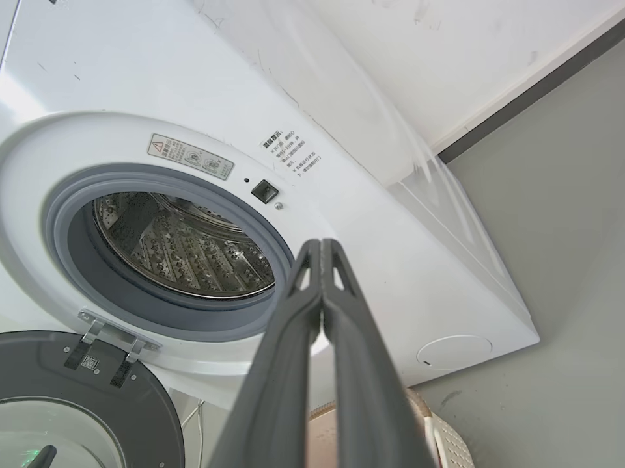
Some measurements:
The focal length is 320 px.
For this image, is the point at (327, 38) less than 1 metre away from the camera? yes
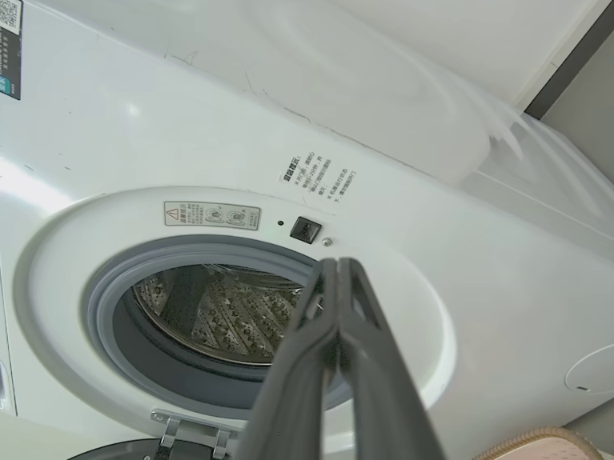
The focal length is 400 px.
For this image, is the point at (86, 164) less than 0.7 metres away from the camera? yes
